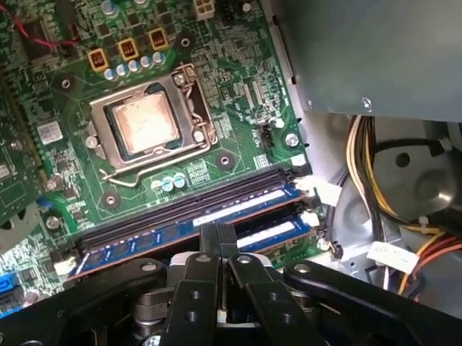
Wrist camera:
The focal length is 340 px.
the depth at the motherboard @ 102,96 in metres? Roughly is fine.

Relative to the camera, the motherboard @ 102,96 sits at a depth of 0.20 meters.

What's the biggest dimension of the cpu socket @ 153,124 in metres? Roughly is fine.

The actual length of the cpu socket @ 153,124 is close to 0.07 meters.

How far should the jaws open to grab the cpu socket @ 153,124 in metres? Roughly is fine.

Side to side, the width of the cpu socket @ 153,124 is about 0.05 meters.

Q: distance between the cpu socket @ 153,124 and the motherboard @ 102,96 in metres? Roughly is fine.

As the crow flies, the cpu socket @ 153,124 to the motherboard @ 102,96 is 0.03 meters.

